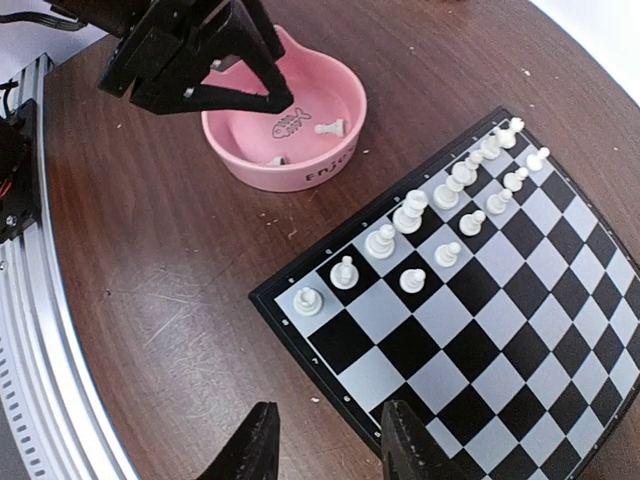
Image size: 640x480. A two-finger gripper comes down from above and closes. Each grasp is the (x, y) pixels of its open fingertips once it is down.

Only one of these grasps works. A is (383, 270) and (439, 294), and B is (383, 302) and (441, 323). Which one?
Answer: A

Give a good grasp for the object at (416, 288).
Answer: [[398, 300], [425, 262]]

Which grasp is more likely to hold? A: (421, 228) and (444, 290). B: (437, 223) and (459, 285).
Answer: B

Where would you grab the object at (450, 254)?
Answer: [[429, 269], [461, 242]]

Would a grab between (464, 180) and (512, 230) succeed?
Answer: No

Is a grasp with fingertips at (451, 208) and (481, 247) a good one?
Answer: Yes

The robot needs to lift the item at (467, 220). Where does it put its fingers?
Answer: [[452, 205], [487, 245]]

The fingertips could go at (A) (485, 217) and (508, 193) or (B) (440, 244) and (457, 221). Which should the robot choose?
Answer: A

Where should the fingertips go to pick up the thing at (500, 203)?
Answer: [[478, 191], [512, 218]]

